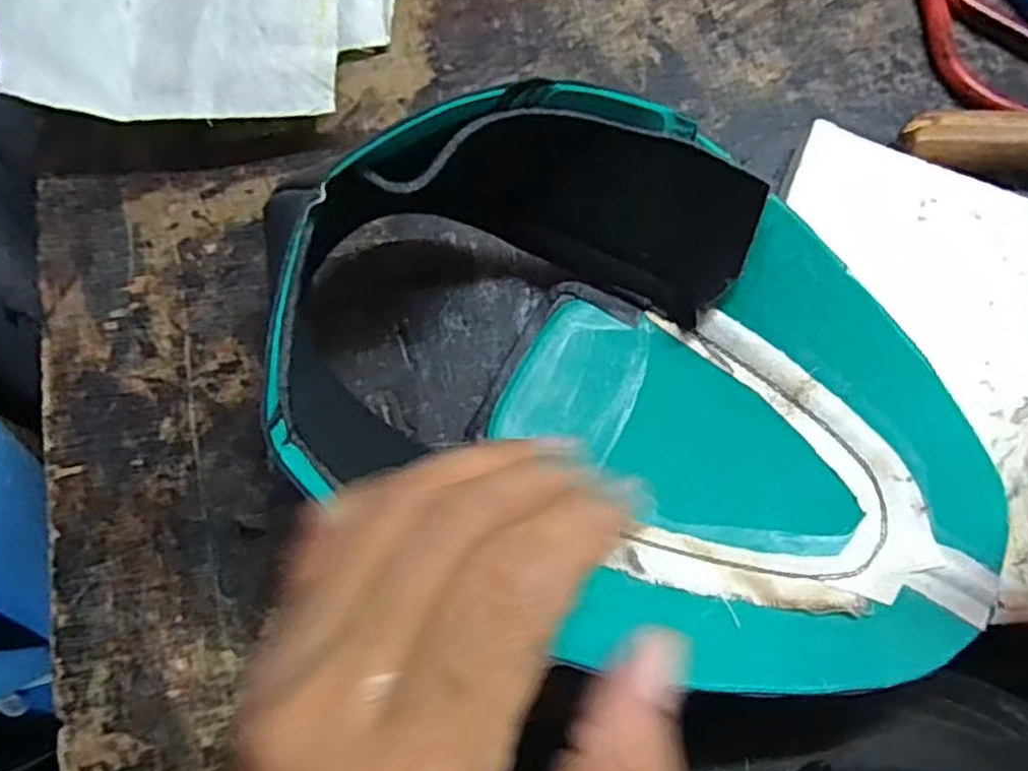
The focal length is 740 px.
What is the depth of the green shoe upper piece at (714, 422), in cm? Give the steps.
Edges: (286, 182), (977, 634)
Real span ≈ 28.2 cm
Span in pixels = √((977 − 286)² + (634 − 182)²) = 826 px
Distance from the camera = focal length × real span ÷ span in pixels = 740 × 28.2 ÷ 826 = 25.3 cm
